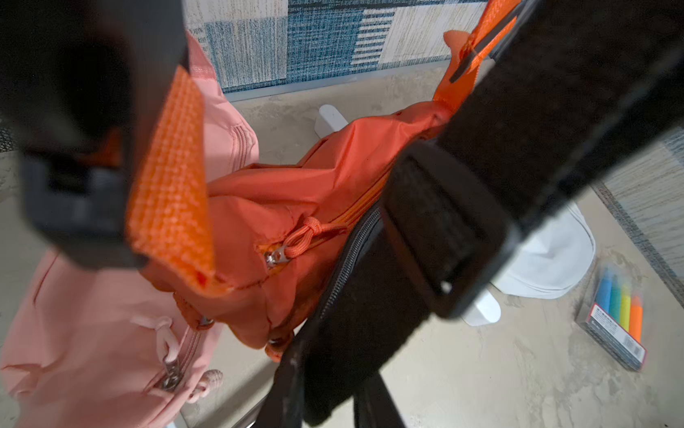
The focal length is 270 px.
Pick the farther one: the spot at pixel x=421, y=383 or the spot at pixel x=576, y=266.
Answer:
spot at pixel x=576, y=266
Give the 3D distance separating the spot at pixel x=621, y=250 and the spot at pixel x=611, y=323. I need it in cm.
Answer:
16.6
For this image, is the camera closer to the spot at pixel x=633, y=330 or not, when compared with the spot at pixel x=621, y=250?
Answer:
Yes.
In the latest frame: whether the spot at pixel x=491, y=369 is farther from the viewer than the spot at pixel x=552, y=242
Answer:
No.
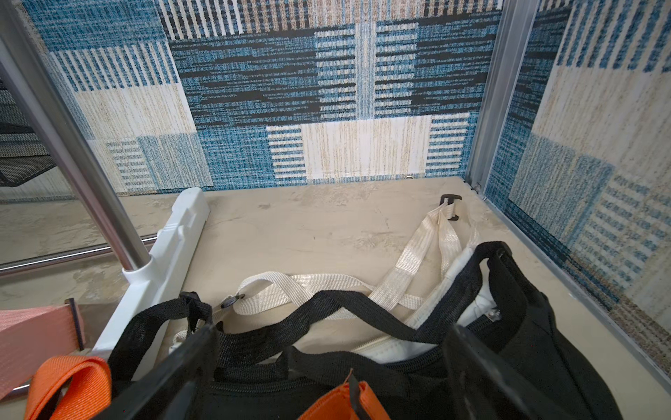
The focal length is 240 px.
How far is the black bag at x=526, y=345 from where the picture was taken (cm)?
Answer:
15.0
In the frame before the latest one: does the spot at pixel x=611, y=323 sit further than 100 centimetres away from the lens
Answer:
No.
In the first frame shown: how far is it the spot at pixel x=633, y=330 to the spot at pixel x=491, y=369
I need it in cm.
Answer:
25.5
